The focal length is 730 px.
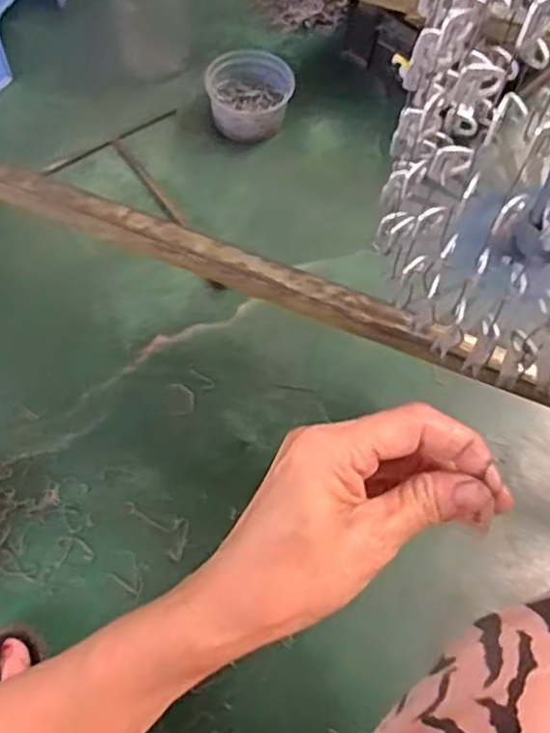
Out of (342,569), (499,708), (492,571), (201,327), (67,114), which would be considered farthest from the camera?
(67,114)

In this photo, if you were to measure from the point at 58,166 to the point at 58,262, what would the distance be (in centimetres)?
15.2

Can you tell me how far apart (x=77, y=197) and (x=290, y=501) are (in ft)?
1.711

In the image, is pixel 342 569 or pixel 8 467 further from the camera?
pixel 8 467

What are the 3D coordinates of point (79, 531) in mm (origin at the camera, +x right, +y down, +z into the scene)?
(-195, 162, 729)

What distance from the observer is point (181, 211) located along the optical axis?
89.0 centimetres

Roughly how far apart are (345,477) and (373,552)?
1.17 inches

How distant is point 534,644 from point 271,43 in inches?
35.87

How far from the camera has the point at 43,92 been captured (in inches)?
39.11

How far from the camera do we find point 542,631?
449 millimetres

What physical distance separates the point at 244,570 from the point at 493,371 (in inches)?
9.63

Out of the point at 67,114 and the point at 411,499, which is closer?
the point at 411,499

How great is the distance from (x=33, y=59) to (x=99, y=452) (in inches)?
24.18

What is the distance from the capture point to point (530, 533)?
0.758 m

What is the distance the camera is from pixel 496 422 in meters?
0.794

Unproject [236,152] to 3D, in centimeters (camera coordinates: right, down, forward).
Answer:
(-5.2, -28.7, 95.0)

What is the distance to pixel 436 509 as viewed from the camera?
0.292 m

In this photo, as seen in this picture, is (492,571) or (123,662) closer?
(123,662)

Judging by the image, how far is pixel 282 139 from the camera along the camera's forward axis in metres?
0.969

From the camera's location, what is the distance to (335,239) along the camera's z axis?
89.7 centimetres

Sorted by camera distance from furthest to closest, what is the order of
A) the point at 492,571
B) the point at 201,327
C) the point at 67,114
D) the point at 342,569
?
the point at 67,114 → the point at 201,327 → the point at 492,571 → the point at 342,569

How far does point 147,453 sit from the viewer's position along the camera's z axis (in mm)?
772

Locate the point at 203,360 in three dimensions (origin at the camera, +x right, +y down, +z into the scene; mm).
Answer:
(-82, -8, 824)
